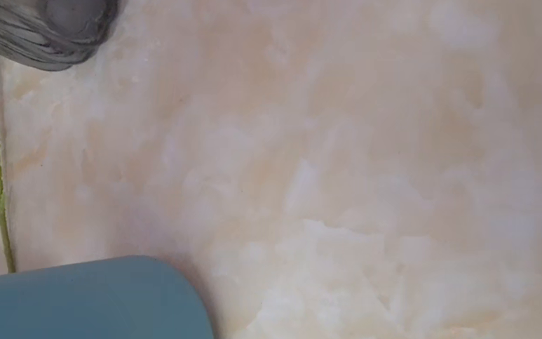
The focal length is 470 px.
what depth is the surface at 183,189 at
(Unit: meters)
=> 0.258
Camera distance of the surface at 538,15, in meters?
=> 0.187
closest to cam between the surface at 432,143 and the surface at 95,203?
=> surface at 432,143
